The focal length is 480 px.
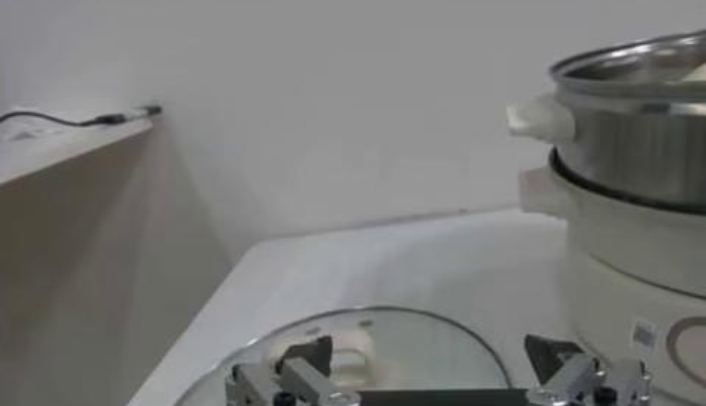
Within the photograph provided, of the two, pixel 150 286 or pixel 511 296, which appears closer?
pixel 511 296

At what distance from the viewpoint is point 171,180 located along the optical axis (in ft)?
2.490

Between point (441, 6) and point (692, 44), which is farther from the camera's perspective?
point (441, 6)

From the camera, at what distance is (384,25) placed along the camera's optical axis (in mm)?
639

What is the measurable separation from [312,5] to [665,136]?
50.2 cm

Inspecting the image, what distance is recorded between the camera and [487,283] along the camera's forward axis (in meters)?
0.509

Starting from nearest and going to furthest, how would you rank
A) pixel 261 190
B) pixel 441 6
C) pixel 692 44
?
pixel 692 44 < pixel 441 6 < pixel 261 190

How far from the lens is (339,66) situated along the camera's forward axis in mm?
666

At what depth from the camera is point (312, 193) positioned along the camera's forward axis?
0.732 m

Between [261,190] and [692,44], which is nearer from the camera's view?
[692,44]

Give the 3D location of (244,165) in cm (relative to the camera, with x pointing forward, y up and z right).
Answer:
(73.3, 5.4, -15.6)

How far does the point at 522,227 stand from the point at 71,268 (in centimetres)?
72.1

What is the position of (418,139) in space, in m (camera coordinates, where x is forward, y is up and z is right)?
(0.680, 0.089, 0.093)

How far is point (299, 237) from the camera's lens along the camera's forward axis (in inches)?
29.24

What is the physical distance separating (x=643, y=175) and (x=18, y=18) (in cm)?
79.7

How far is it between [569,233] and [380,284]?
0.241 metres

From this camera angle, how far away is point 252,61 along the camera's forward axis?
0.682 metres

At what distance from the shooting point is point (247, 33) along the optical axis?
671 millimetres

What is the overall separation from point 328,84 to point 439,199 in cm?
22.4

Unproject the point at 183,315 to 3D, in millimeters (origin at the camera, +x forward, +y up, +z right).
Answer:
(837, -190, -284)

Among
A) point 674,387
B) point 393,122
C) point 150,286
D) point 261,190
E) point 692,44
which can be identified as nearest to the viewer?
point 674,387

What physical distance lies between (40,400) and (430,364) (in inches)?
34.87

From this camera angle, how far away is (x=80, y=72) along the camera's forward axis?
72.6 centimetres
